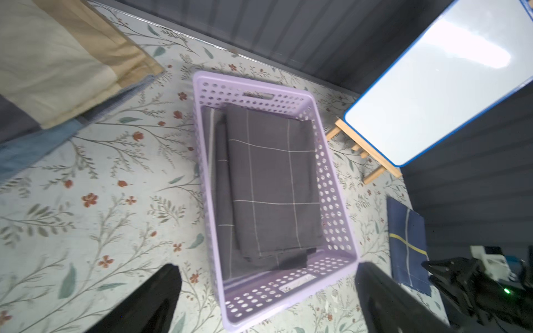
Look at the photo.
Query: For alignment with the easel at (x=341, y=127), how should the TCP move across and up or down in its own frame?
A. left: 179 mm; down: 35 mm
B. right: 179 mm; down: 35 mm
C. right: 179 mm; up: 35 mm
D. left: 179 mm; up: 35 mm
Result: B. right: 179 mm; down: 35 mm
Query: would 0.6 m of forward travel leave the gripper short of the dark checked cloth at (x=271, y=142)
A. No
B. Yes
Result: A. No
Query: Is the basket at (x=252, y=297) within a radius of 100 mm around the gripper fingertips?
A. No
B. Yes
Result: A. No
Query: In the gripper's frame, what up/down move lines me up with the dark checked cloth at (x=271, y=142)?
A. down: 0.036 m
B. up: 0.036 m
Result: A. down: 0.036 m
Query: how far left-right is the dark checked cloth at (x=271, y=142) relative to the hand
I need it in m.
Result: right: 0.011 m
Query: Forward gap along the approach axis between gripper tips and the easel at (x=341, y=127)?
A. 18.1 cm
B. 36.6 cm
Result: B. 36.6 cm
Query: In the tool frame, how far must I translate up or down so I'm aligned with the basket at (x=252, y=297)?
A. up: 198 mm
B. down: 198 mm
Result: B. down: 198 mm
